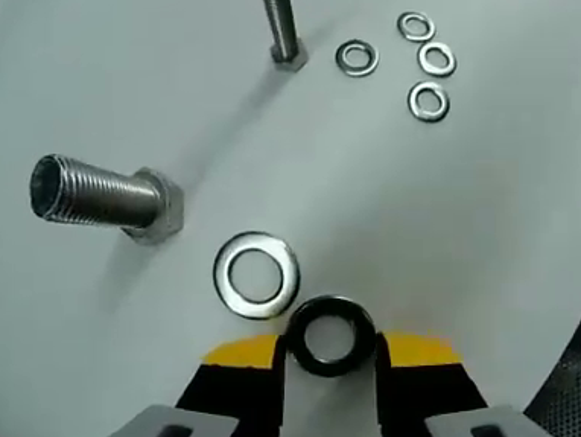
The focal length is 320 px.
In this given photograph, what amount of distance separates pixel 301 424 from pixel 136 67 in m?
0.192

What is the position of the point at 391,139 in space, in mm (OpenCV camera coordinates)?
(42, -33, 126)

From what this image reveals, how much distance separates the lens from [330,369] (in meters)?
0.123

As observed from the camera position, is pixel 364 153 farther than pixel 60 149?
No

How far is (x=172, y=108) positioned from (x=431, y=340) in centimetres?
14.4

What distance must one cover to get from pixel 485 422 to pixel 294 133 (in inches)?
4.78

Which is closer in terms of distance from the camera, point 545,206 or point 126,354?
point 545,206

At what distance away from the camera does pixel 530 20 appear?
0.118 meters

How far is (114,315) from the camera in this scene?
0.453 ft

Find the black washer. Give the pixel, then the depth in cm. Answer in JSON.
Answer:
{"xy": [329, 335], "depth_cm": 12.5}

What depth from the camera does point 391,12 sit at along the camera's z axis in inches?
5.06

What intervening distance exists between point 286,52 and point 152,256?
10.7 centimetres

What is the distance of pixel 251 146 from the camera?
0.133m

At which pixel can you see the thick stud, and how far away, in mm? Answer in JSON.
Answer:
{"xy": [105, 197], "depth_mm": 91}

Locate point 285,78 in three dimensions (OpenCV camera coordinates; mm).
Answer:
(-3, -62, 133)

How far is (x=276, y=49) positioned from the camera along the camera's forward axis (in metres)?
0.124

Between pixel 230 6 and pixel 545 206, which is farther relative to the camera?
pixel 230 6

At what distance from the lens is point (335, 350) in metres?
0.125

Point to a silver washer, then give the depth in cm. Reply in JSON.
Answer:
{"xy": [256, 274], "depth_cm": 13.0}

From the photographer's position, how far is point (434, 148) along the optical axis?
0.405ft
